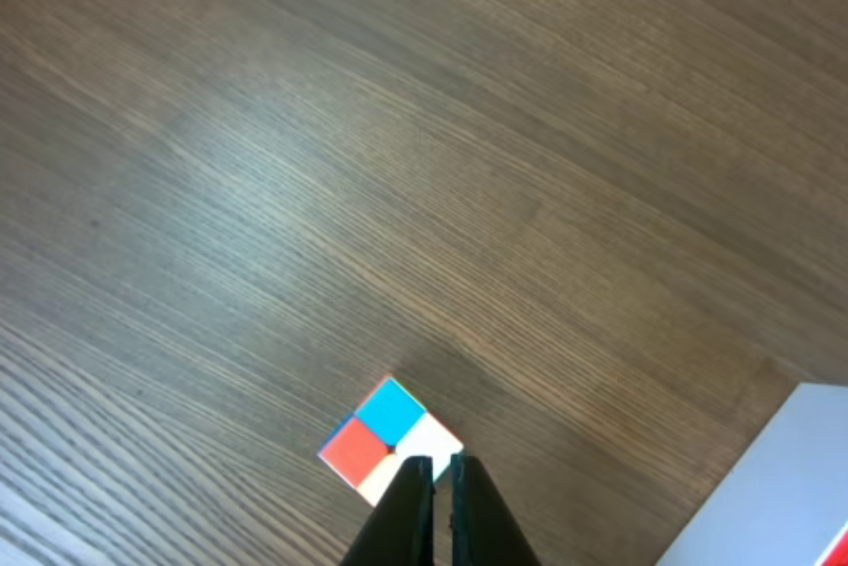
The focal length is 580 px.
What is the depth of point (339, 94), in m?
0.34
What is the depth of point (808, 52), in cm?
37.4
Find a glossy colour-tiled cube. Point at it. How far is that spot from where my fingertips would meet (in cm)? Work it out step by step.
Where the fingertips would meet: pixel (442, 484), depth ≈ 9.5 cm
Glossy colour-tiled cube: pixel (389, 432), depth ≈ 27.0 cm
Ahead = object depth − fingertip depth = 27.0 − 9.5 = 17.5 cm
Right of the fingertips ≈ -2.7 cm
Down from the fingertips ≈ 3.7 cm
Total distance = √(ahead² + right² + down²) = √(17.5² + (-2.7)² + 3.7²) = 18.1 cm
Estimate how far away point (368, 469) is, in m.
0.27
